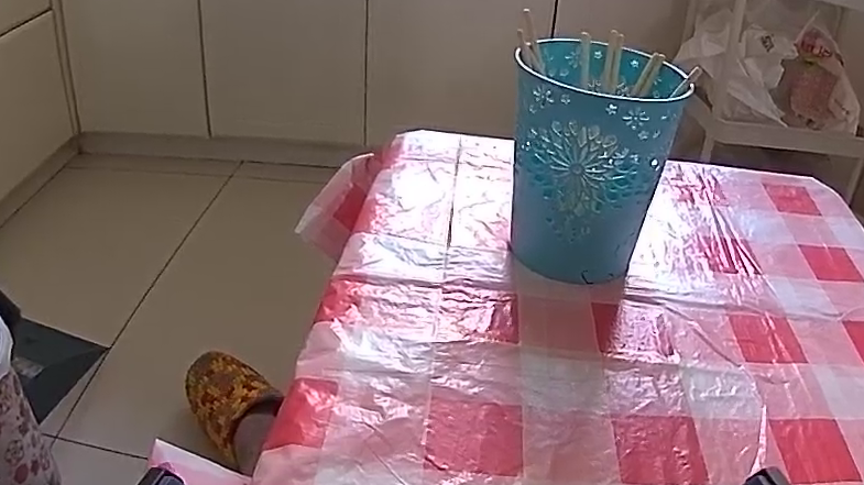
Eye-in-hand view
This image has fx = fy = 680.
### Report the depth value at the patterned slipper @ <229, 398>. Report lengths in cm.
85.5 centimetres.

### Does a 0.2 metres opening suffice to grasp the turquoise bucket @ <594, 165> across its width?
Yes.

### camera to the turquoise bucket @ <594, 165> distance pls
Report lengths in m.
0.450 metres.

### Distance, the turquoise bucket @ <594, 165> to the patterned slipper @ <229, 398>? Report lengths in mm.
612 millimetres.

